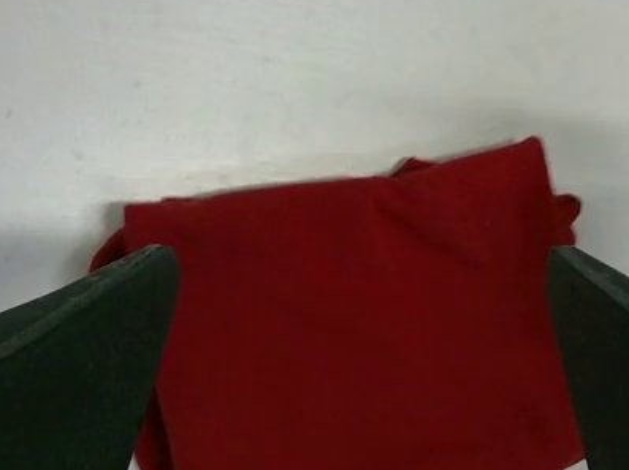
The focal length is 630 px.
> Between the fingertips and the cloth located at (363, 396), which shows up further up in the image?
The fingertips
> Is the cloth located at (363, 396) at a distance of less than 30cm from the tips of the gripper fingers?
Yes
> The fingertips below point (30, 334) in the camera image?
No
